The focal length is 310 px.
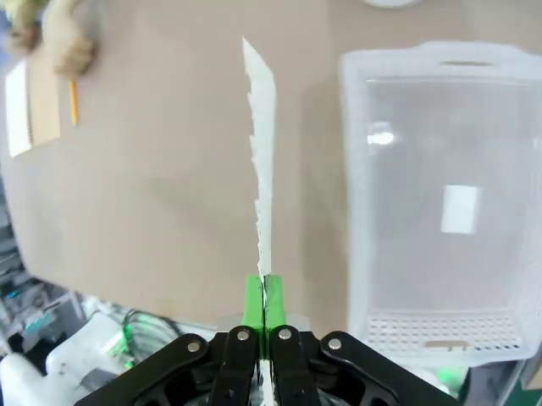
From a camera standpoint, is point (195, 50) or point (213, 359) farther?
point (195, 50)

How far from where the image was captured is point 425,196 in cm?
28.6

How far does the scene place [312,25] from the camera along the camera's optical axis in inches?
10.83

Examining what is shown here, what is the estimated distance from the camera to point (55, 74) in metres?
0.43

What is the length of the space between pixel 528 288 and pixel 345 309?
8.77 inches

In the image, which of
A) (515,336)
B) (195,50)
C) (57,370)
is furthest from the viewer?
(57,370)

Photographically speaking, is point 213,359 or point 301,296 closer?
point 213,359

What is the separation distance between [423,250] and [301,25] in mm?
270

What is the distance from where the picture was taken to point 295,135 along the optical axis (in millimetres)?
317

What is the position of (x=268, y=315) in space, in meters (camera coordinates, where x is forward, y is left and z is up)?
(0.115, 0.002, -0.041)

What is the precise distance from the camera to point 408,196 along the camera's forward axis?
0.959 ft

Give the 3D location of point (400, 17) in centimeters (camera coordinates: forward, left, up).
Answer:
(24.1, -12.6, 19.0)

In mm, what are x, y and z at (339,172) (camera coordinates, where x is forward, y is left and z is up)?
(312, -69, 39)

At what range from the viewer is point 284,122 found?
1.037 feet

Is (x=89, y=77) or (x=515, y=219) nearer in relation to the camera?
(x=515, y=219)

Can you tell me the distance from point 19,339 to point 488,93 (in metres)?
3.66

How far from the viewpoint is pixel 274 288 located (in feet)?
0.43

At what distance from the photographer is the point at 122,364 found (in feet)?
2.41

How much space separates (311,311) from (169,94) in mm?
328

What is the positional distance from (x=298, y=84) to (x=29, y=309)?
2907mm

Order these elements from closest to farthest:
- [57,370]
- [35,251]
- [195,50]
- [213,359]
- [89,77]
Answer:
[213,359] < [195,50] < [89,77] < [57,370] < [35,251]

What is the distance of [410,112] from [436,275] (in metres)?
0.18

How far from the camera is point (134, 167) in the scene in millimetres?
411
